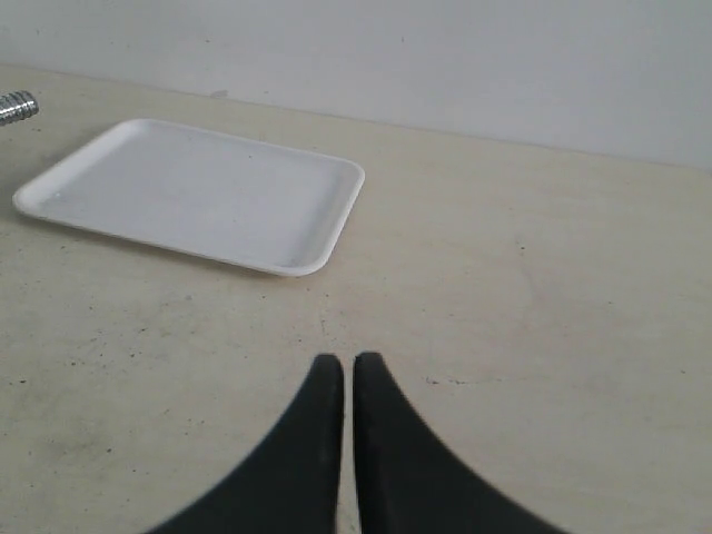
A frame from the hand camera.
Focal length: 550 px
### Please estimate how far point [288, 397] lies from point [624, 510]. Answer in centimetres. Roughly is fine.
19

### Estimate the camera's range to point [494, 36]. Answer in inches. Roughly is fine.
24

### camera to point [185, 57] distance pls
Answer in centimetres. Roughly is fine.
66

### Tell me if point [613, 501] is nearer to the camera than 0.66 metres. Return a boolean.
True

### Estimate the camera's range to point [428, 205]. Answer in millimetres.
528

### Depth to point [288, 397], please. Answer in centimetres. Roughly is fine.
33

